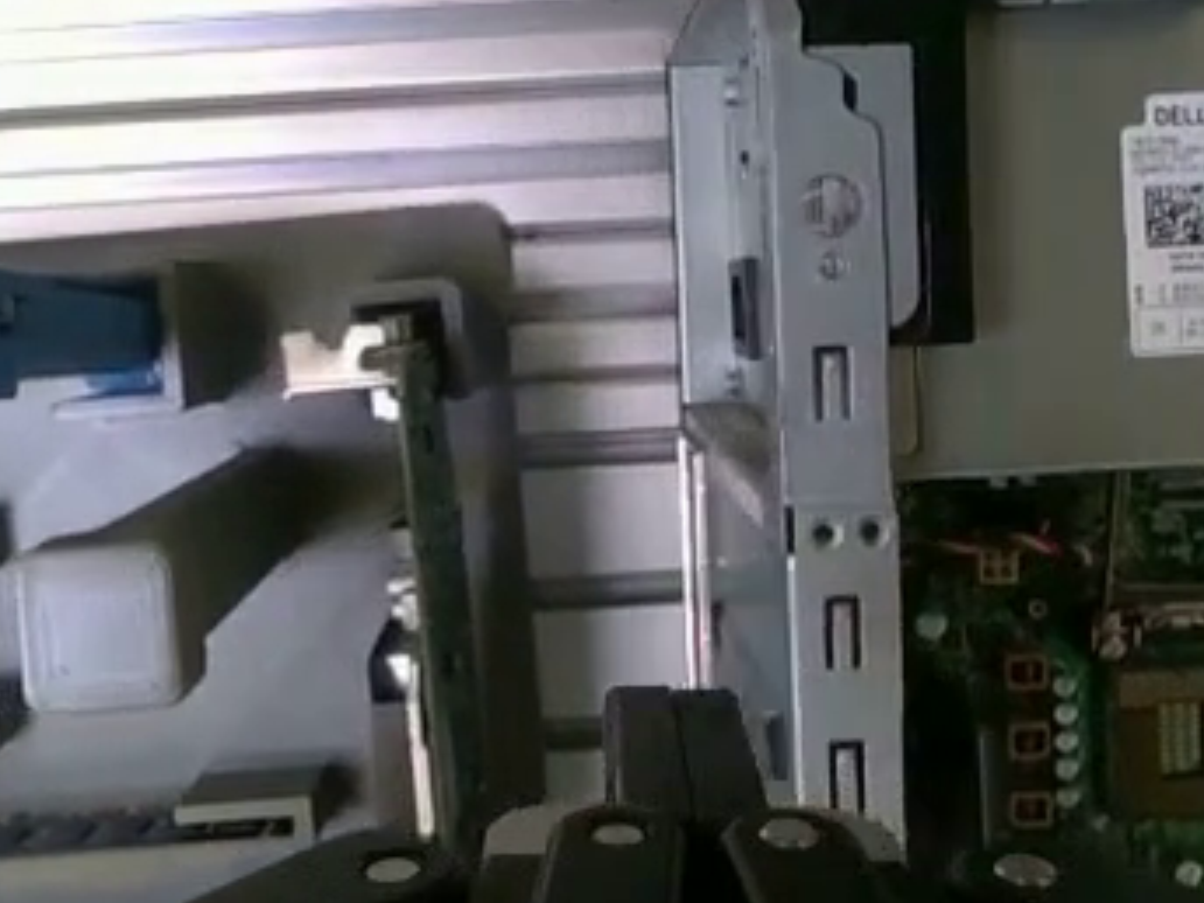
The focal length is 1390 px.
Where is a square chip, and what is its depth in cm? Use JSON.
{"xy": [1184, 726], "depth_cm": 36.8}
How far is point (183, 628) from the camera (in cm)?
23.8
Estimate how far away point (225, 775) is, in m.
0.370
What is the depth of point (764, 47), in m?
0.209
